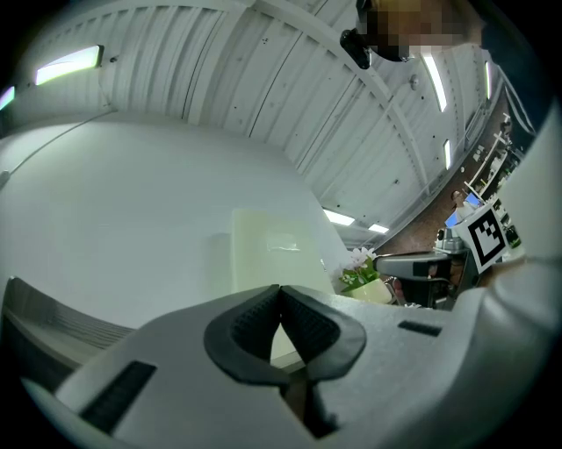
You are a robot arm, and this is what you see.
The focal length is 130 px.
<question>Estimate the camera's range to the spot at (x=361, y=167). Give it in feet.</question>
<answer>~6.3 feet</answer>
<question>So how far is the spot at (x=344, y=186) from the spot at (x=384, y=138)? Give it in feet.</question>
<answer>~3.5 feet</answer>
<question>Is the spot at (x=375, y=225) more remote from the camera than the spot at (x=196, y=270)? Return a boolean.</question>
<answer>true</answer>
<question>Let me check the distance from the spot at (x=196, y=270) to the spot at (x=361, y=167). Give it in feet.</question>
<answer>~8.2 feet</answer>
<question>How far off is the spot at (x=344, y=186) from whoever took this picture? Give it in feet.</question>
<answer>~7.1 feet</answer>
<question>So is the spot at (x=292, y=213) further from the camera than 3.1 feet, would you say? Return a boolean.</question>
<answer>false</answer>
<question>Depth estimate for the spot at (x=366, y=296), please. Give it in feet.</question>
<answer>~1.1 feet</answer>
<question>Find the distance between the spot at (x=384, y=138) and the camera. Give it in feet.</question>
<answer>~5.2 feet</answer>
